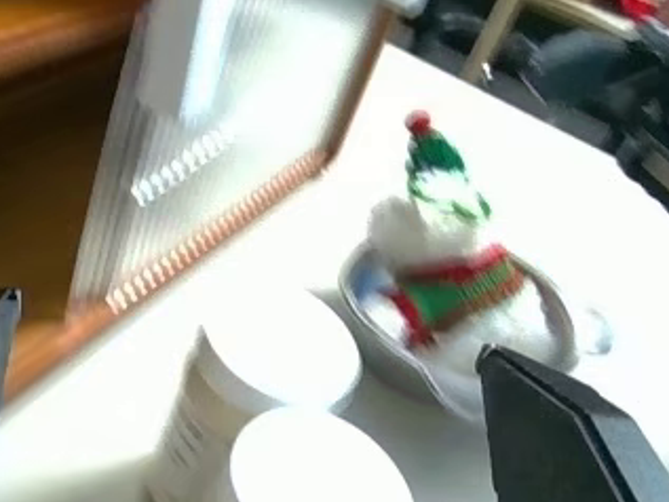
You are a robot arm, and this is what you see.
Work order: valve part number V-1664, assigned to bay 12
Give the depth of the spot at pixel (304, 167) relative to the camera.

52.9 centimeters

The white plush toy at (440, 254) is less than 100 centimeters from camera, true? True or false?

True

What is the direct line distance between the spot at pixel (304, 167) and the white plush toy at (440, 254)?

13.6 centimeters

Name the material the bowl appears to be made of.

Shiny metal

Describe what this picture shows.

A white plush toy in a green and red knit hat and scarf sits in a metal bowl on a white table, beside two white-lidded containers and a spiral-bound item, with a dark gripper finger at the lower right.

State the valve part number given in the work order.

The valve part number is V-1664.

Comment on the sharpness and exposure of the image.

Blurry, with overexposed white areas

